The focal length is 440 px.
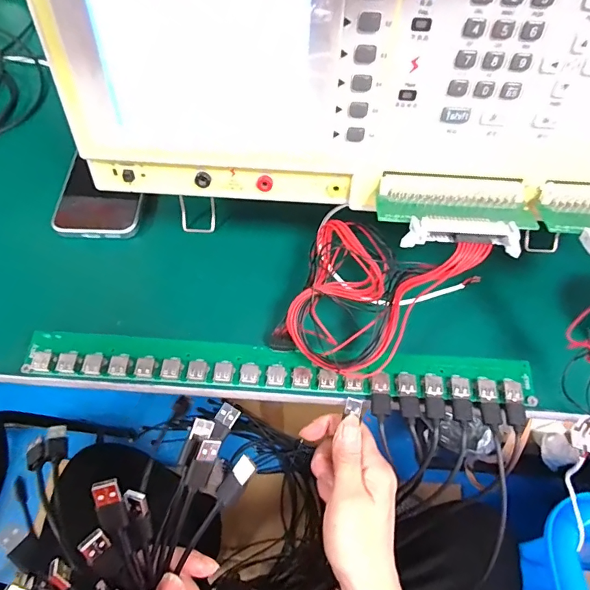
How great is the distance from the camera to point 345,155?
0.29 m

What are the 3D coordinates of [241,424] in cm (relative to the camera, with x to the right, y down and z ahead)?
(-12.9, 31.7, 107.0)

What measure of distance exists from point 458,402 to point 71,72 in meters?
0.33

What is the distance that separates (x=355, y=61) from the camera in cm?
25.1

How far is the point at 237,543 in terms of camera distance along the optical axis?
95.4cm

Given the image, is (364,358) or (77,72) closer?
(77,72)

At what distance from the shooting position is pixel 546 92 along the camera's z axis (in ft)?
0.84

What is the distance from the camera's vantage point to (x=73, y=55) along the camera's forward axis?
0.848 feet

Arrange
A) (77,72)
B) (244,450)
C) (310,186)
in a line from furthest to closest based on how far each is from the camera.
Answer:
1. (244,450)
2. (310,186)
3. (77,72)

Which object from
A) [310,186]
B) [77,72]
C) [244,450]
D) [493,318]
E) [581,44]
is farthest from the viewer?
[244,450]

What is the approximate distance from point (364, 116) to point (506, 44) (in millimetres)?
81

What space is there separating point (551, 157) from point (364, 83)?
0.13 metres

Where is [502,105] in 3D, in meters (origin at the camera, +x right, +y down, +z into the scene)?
(0.121, -0.110, 0.261)

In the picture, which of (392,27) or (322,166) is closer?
(392,27)

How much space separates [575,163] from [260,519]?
94.2cm

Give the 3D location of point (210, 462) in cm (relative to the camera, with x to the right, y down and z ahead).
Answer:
(-4.8, 9.6, 25.1)

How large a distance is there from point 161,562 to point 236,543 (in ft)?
2.60

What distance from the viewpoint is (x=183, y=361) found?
1.128 ft

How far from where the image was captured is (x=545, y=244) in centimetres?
41.0

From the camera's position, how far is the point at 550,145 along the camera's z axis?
276mm

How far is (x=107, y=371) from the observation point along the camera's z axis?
0.34 meters
